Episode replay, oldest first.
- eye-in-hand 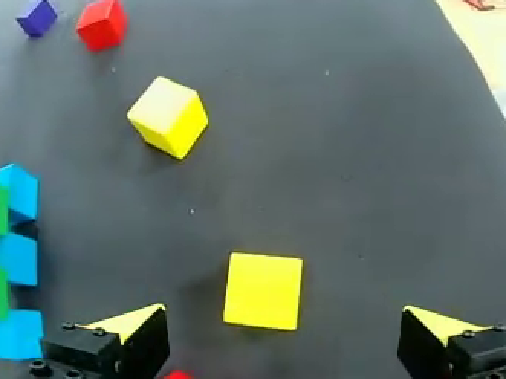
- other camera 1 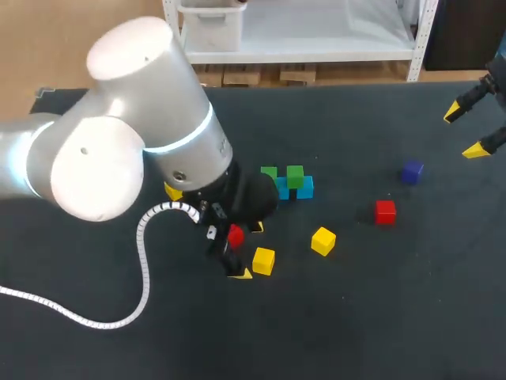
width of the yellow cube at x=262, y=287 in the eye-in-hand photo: 1.2 inches
